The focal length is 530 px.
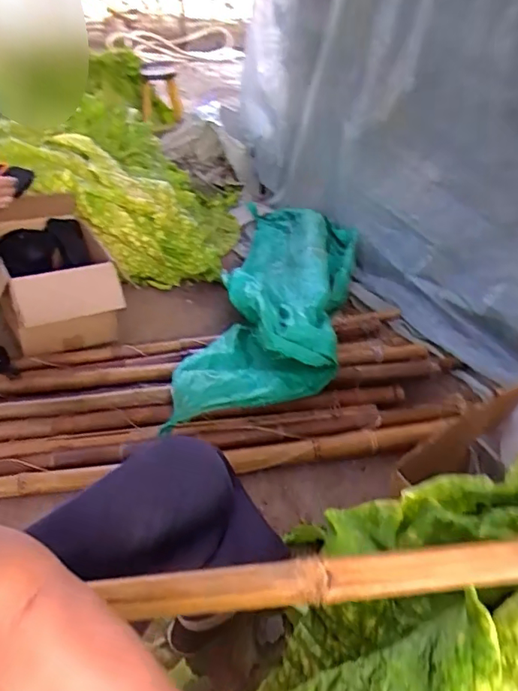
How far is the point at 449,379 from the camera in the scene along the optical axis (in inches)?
52.12

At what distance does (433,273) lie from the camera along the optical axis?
58.66 inches

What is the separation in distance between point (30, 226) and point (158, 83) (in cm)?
115.6

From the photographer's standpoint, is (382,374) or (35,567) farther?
(382,374)

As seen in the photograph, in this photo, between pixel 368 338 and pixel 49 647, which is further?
pixel 368 338

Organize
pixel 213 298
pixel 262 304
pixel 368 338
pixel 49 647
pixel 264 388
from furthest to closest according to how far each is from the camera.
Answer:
pixel 213 298 > pixel 368 338 > pixel 262 304 > pixel 264 388 > pixel 49 647

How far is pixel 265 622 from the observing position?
0.860m

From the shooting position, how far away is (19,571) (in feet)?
1.031

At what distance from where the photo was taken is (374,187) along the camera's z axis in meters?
1.632

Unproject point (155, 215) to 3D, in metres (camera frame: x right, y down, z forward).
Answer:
(-0.302, -0.379, 1.547)

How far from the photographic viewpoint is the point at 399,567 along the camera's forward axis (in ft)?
1.459

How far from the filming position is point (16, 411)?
113.2 centimetres

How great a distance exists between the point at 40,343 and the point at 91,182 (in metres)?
0.480

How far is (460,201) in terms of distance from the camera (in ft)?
4.665

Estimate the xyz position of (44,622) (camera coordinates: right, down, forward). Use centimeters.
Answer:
(-12.3, 15.9, 30.4)

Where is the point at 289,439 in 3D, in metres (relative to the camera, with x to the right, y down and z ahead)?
(0.065, 0.200, 1.133)

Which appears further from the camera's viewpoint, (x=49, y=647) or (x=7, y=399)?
(x=7, y=399)

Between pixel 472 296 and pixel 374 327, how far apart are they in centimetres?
27.1

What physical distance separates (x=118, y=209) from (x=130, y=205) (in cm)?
3.6

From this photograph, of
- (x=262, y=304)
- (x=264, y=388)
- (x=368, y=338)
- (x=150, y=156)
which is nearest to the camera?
(x=264, y=388)

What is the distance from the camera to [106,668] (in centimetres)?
29.8

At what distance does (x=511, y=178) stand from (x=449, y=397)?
585mm

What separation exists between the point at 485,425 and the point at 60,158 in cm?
130.0
